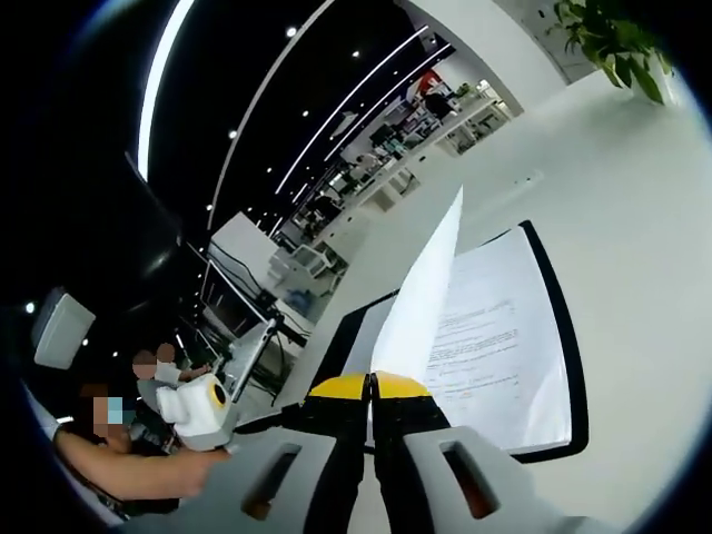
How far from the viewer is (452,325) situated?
0.914ft

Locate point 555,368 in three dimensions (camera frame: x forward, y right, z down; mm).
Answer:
(134, 157, 80)

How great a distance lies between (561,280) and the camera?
0.627 ft

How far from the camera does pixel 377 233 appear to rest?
1002 mm

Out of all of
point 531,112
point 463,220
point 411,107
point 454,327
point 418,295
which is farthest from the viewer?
point 411,107

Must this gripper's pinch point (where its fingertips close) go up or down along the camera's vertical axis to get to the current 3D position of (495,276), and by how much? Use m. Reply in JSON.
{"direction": "up", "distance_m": 0.056}

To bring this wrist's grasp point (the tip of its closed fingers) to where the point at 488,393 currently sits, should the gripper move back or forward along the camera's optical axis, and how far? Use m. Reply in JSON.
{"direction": "forward", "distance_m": 0.048}

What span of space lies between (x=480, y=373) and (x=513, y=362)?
37 millimetres

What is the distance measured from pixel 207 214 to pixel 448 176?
426.2 cm

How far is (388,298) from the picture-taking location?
0.491m

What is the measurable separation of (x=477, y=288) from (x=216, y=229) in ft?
17.283

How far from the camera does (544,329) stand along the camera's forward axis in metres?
0.170

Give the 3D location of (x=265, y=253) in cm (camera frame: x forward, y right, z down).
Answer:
(433.8, -198.3, -37.4)

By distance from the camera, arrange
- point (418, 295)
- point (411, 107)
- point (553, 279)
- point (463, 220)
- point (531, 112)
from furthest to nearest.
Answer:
point (411, 107) > point (531, 112) > point (463, 220) > point (553, 279) > point (418, 295)

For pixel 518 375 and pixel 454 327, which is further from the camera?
pixel 454 327

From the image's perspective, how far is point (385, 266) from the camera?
0.646 metres

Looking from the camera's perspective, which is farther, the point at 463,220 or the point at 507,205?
the point at 463,220

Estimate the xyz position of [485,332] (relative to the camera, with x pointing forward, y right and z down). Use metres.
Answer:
(0.231, 0.133, 0.067)

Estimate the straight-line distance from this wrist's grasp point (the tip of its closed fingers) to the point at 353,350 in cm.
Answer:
33.4

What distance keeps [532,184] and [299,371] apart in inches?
27.64

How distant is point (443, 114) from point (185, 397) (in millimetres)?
4781

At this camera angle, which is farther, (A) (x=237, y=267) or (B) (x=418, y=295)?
(A) (x=237, y=267)

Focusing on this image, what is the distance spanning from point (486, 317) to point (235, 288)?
1.926 ft

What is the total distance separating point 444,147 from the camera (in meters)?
2.183

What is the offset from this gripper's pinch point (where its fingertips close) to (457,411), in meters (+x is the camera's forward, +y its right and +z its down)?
(0.059, 0.084, 0.072)

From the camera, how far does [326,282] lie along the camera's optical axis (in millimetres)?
3597

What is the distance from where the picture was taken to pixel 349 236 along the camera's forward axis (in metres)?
2.876
